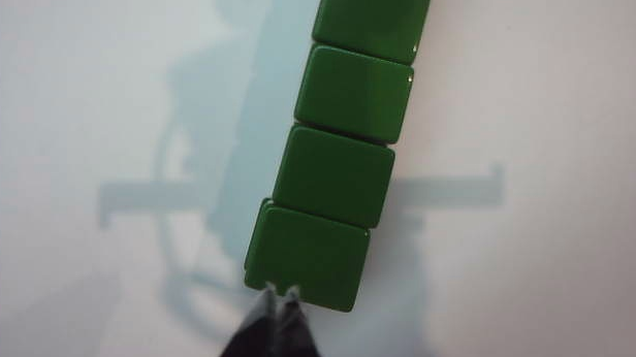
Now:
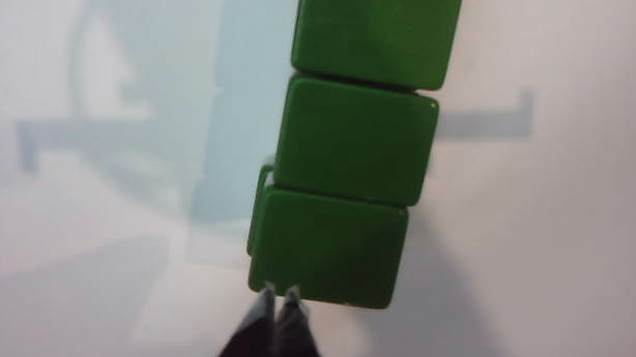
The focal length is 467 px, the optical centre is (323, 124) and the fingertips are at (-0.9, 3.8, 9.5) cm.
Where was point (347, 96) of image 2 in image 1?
[331, 141]
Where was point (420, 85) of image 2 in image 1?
[383, 138]
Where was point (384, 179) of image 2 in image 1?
[354, 204]
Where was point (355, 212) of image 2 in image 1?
[331, 229]
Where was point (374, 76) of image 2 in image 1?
[351, 129]
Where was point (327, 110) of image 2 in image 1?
[316, 150]
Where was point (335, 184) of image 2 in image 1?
[317, 206]
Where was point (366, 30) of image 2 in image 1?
[348, 98]
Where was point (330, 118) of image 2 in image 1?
[318, 156]
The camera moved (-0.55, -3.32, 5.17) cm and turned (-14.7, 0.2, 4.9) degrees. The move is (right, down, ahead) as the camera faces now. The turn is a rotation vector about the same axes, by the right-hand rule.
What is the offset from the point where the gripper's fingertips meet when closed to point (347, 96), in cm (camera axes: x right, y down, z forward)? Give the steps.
Same point in image 1: (331, 141)
Lens distortion: small
With the camera's turn undone = (331, 141) rotated by (14.7, -0.2, -4.9) degrees = (326, 19)
Shift in y = 19 - 96 = -77 px
Pixels from centre = 19 - 124 = -105 px
Depth = (focal length · move down - pixels from centre · move ahead) / shift = (467 · (-3.32) - (-105) · 5.17) / (-77) = (-1550.44 - (-542.85)) / (-77) = -1007.59 / (-77) = 13.1 cm
Right of the camera = (x - centre x) · depth / focal length = (347 - 323) · 13.1 / 467 = 0.7 cm
Down from the camera = (y - centre y) · depth / focal length = (96 - 124) · 13.1 / 467 = -0.8 cm
From the fingertips = (right, down, depth) - fingertips = (0.7, -0.8, 13.1) - (-0.9, 3.8, 9.5) = (1.6, -4.6, 3.6) cm
Between the fingers? no
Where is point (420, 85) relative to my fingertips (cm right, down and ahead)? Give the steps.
Same point in image 1: (383, 138)
Lens distortion: small
With the camera's turn undone = (383, 138) rotated by (14.7, -0.2, -4.9) degrees = (379, 11)
Shift in y = 11 - 85 = -74 px
Pixels from centre = 11 - 124 = -113 px
Depth = (focal length · move down - pixels from centre · move ahead) / shift = (467 · (-3.32) - (-113) · 5.17) / (-74) = (-1550.44 - (-584.21)) / (-74) = -966.23 / (-74) = 13.1 cm
Right of the camera = (x - centre x) · depth / focal length = (420 - 323) · 13.1 / 467 = 2.7 cm
Down from the camera = (y - centre y) · depth / focal length = (85 - 124) · 13.1 / 467 = -1.1 cm
From the fingertips = (right, down, depth) - fingertips = (2.7, -1.1, 13.1) - (-0.9, 3.8, 9.5) = (3.6, -4.9, 3.6) cm
Between the fingers? no
